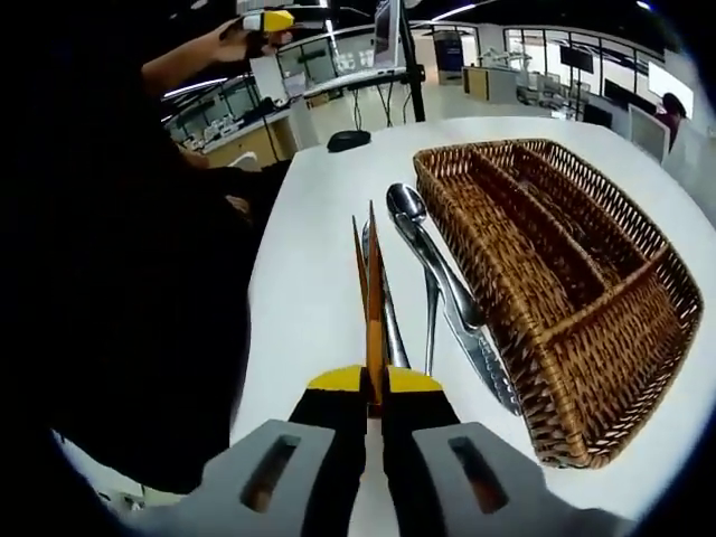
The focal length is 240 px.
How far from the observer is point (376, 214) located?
0.287 metres

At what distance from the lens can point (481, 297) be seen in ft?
0.555

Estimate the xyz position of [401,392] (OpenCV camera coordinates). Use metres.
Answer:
(0.012, 0.052, 0.083)

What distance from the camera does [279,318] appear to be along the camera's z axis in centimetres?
21.0

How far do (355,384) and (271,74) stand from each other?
6.306m

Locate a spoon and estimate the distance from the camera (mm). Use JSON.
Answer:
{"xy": [420, 229], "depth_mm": 244}

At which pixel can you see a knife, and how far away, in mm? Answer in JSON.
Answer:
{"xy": [476, 347], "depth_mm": 154}

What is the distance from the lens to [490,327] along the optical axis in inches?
6.24

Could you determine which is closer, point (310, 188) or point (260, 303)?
point (260, 303)

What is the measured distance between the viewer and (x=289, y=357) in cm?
17.9

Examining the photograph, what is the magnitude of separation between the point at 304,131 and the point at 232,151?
0.686 m

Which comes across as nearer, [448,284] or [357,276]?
[448,284]

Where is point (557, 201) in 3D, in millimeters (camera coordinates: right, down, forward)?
(236, -75, 220)

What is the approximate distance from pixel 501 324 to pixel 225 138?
223.0 centimetres

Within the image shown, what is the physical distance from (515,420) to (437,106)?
4564mm

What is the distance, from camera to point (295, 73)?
4.393 metres

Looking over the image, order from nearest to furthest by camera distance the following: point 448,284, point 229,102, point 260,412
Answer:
point 260,412, point 448,284, point 229,102

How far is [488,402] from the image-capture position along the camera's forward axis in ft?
0.408

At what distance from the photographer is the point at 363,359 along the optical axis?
0.168 m

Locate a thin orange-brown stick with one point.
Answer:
(373, 280)
